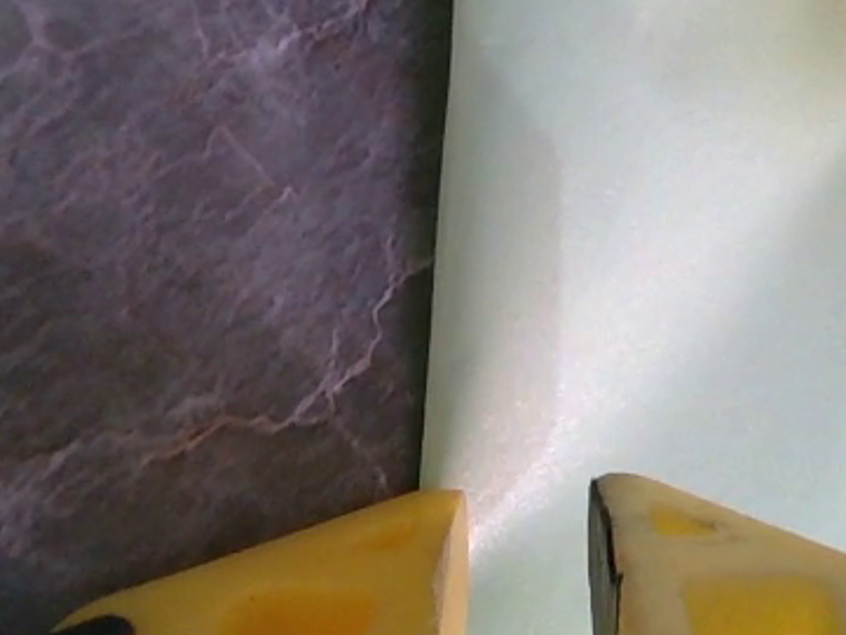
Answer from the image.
Input: to get to the paper at [671, 1], which way does the gripper go and how far on each axis
1. right 1.8 cm, up 4.4 cm, forward 3.9 cm 2. right 1.8 cm, down 4.4 cm, forward 3.9 cm
Output: 1. right 1.8 cm, up 4.4 cm, forward 3.9 cm
